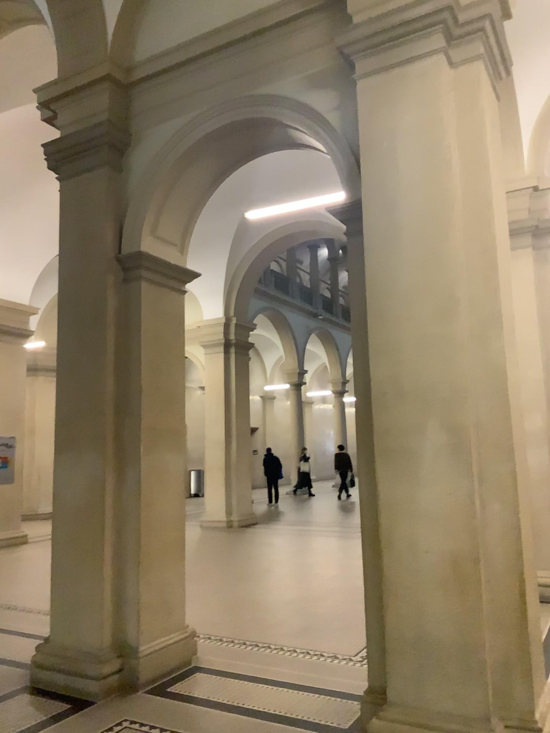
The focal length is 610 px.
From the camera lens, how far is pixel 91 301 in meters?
4.84

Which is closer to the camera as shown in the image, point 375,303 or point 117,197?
point 375,303

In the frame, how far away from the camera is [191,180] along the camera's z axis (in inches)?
195

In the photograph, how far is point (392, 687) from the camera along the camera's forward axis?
10.9 feet

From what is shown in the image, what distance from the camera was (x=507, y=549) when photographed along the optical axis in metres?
3.24

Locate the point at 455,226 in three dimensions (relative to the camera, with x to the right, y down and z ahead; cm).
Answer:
(105, -76, 352)

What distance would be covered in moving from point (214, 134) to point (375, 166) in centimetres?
152

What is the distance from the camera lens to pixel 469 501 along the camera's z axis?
10.5 feet

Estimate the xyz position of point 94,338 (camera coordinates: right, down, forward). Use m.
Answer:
(-1.40, -0.16, 4.78)

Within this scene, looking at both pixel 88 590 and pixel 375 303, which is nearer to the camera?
pixel 375 303

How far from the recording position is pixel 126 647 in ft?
14.2

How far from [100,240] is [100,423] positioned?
57.0 inches

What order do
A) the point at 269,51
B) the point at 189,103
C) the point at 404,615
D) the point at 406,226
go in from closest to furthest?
the point at 404,615, the point at 406,226, the point at 269,51, the point at 189,103

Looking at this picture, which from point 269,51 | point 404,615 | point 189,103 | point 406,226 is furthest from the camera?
point 189,103

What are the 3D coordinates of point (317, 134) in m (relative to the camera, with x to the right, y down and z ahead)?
(0.30, -1.52, 4.15)

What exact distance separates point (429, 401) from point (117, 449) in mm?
2447

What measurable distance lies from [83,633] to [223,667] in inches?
41.0

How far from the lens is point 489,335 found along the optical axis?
3.42m

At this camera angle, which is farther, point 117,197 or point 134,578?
point 117,197

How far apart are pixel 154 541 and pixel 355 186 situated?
295 cm

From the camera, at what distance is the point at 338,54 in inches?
156

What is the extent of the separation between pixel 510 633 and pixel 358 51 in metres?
3.46

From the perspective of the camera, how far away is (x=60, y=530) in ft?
15.3
